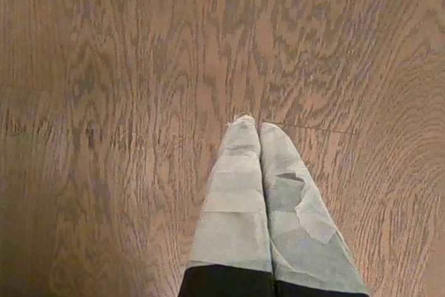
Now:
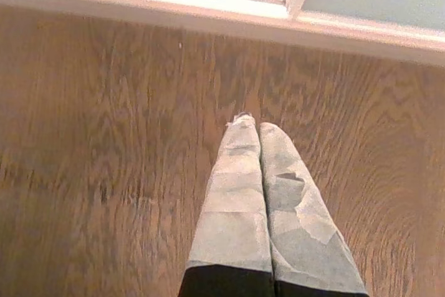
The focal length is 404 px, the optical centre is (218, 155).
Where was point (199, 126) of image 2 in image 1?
[199, 58]
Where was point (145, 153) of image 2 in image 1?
[136, 90]
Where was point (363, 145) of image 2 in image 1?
[394, 81]
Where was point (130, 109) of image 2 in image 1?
[116, 36]
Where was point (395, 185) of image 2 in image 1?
[426, 129]
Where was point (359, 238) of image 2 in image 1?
[380, 188]
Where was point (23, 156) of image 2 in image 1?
out of view
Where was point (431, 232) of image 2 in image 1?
out of view
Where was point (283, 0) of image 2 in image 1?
out of view
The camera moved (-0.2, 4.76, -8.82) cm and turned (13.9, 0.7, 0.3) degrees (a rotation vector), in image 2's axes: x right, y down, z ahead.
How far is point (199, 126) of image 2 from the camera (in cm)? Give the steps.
Match in image 1: (199, 58)
Lens distortion: small
Corrected for the turn = (199, 58) rotated by (-13.9, -0.7, -0.3) degrees = (194, 158)
Parallax in y = 158 − 126 = 32 px
Pixels from centre = 158 − 155 = 3 px
Depth = (focal length × move down − pixels from centre × move ahead) / parallax = (404 × 4.76 − 3 × (-8.82)) / 32 = (1923.04 − (-26.46)) / 32 = 1949.5 / 32 = 60.9 cm
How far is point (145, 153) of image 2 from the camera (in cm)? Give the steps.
Match in image 1: (136, 90)
Lens distortion: small
Corrected for the turn = (136, 90) rotated by (-13.9, -0.7, -0.3) degrees = (132, 189)
Parallax in y = 189 − 153 = 36 px
Pixels from centre = 189 − 155 = 34 px
Depth = (focal length × move down − pixels from centre × move ahead) / parallax = (404 × 4.76 − 34 × (-8.82)) / 36 = (1923.04 − (-299.88)) / 36 = 2222.92 / 36 = 61.7 cm
